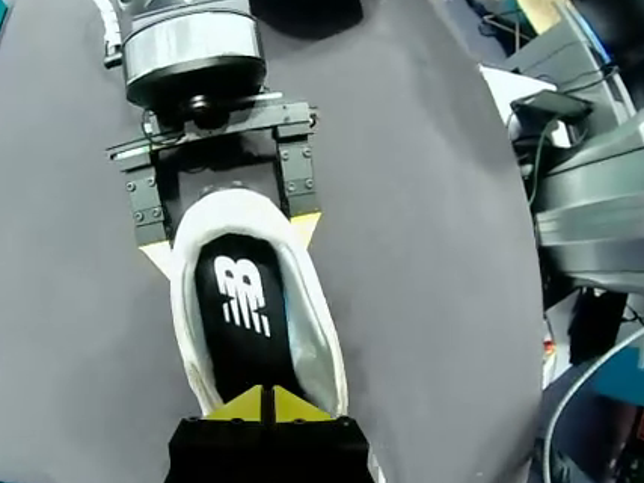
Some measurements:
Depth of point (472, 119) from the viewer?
33.3 cm

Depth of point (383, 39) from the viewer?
31.3 cm

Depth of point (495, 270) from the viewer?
31.9 cm

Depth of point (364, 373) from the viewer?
26.7 cm

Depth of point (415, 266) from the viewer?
29.0 cm

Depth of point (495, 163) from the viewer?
33.5 cm

